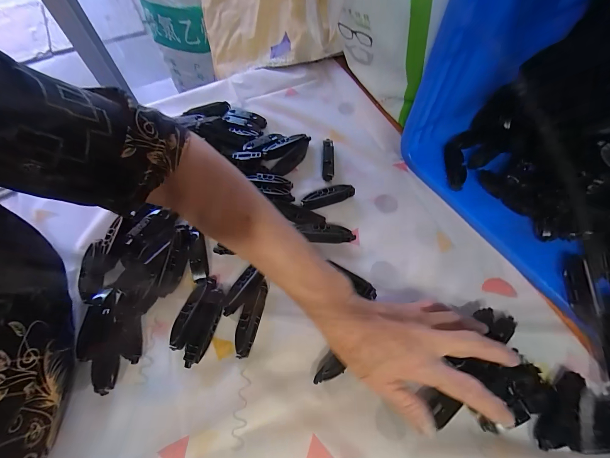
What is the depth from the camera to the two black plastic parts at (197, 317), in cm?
32.0
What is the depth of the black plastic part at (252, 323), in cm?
32.1
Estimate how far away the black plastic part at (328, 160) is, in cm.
43.5
